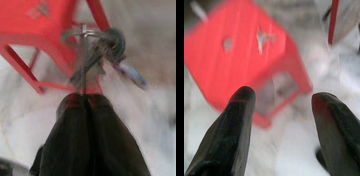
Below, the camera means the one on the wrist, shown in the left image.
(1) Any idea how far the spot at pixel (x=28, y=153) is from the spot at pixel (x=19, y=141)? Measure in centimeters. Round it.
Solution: 7 cm.
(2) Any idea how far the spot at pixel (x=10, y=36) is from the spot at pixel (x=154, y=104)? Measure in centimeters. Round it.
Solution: 56 cm.
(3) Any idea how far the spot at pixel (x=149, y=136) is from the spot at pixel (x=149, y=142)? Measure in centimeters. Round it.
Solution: 2 cm.
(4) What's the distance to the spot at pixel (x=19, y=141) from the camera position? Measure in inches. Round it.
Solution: 31 in.
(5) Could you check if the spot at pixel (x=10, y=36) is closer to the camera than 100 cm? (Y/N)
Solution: Y.
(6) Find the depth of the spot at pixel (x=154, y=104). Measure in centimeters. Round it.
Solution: 69 cm.
